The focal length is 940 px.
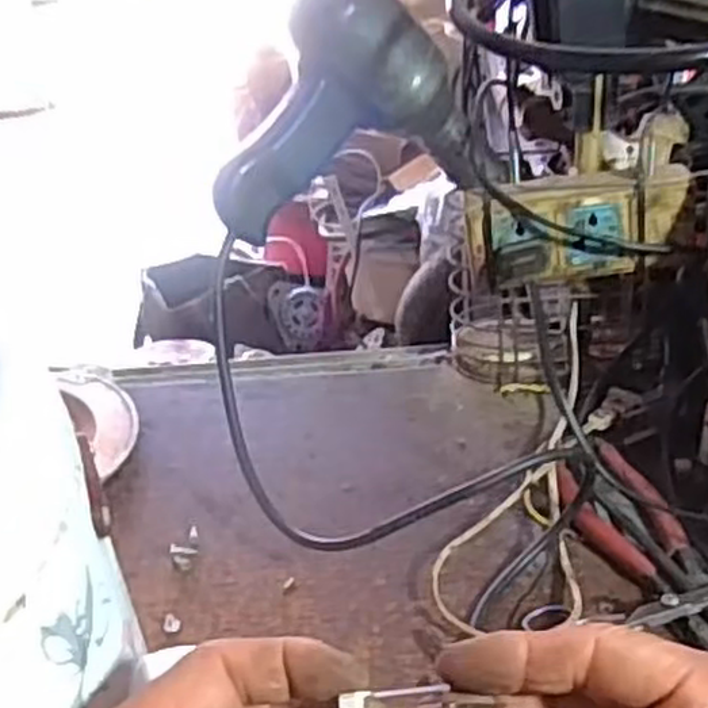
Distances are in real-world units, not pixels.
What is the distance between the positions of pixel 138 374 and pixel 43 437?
0.427 metres

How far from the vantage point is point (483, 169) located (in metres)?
0.598

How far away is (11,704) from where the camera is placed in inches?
9.75

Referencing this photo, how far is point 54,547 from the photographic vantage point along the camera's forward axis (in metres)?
0.268

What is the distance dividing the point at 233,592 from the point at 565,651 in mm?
275

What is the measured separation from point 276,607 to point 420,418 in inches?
7.33

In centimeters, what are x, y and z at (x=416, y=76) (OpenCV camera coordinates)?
(3.8, -14.9, 55.1)

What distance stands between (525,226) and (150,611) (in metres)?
0.298

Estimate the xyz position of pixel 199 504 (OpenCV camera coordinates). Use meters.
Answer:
(-0.089, 0.091, 0.560)

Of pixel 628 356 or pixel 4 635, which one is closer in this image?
pixel 4 635

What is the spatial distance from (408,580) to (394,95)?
26.5cm

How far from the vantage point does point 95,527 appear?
30.0 cm

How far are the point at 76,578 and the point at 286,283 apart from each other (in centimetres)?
206.7

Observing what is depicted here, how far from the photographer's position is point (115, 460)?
1.908 ft

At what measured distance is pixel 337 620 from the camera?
467 millimetres

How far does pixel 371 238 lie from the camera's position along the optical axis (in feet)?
6.763

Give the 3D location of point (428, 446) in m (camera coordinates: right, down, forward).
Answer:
(0.049, 0.060, 0.595)

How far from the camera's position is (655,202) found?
21.37 inches

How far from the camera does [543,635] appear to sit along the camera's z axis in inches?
9.99
